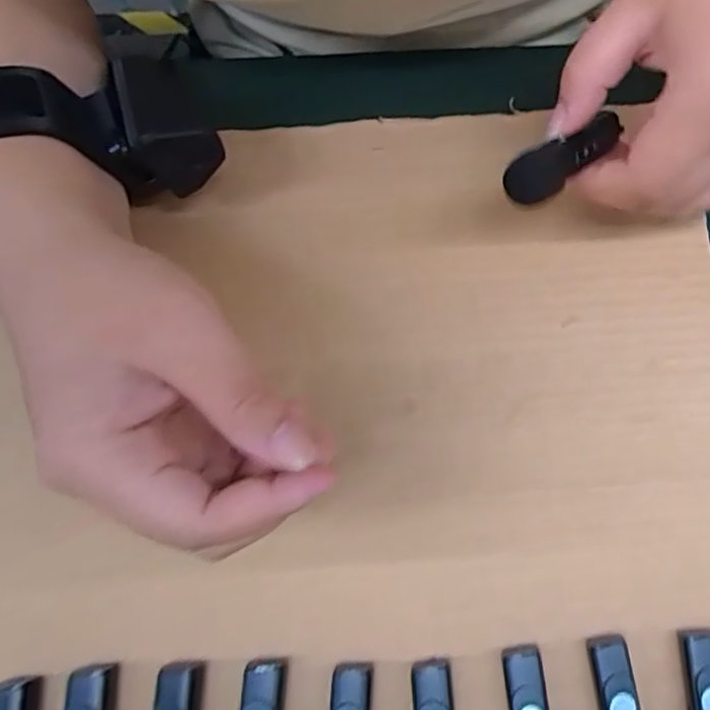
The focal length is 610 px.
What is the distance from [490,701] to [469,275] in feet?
0.565

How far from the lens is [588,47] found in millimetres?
195

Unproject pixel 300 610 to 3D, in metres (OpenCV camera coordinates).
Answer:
(-0.016, 0.100, 0.276)

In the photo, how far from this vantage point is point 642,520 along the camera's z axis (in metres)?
0.249

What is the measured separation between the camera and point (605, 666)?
238 millimetres

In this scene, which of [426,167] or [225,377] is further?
[426,167]

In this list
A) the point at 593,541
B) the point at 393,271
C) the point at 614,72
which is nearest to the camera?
the point at 614,72

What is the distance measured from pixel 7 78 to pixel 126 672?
234 mm

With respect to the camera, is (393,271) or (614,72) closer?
(614,72)

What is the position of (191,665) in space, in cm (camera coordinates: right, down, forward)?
(-5.6, 11.8, 28.0)

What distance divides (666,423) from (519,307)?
0.272ft

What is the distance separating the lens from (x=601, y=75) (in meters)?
0.197

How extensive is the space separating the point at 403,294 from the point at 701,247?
14.1 cm

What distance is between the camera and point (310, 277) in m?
0.287

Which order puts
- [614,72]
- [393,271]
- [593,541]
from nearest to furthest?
[614,72]
[593,541]
[393,271]

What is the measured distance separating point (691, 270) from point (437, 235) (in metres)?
0.119

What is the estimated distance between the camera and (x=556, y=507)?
0.258 m

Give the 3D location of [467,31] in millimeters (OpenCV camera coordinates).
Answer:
(61, -172, 301)

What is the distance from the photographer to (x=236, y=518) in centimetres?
20.8

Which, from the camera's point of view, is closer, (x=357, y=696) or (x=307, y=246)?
(x=357, y=696)

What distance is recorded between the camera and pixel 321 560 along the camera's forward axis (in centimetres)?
27.7

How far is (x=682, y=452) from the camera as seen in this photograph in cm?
24.8
